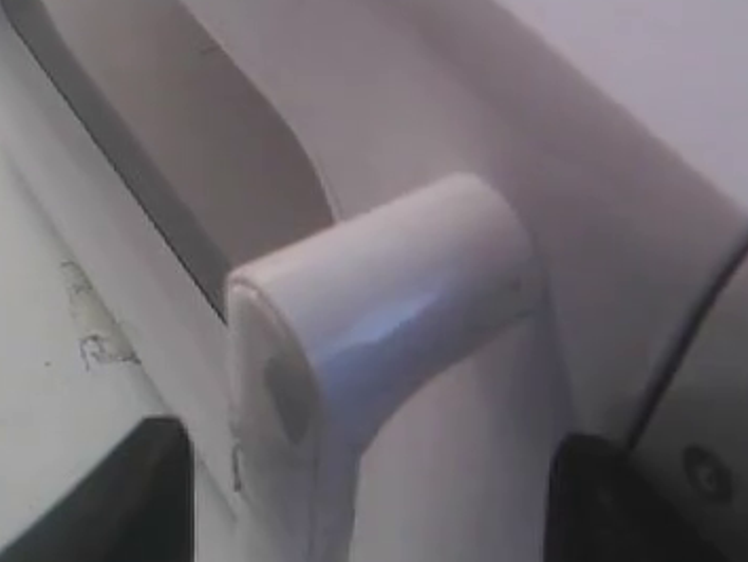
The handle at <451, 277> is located 3.3 centimeters from the end effector's fingertips.
